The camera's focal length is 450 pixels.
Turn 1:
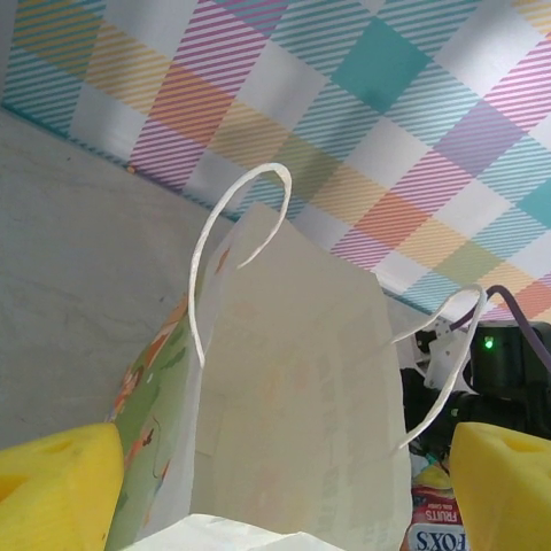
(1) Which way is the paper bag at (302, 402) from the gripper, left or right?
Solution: right
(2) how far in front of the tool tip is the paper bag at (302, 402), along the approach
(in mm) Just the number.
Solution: 225
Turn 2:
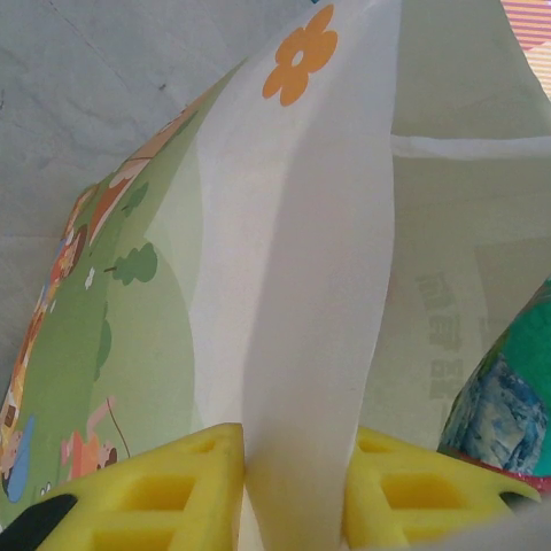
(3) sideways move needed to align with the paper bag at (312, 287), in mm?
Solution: right by 5
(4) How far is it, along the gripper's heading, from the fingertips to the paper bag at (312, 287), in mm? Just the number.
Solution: 9
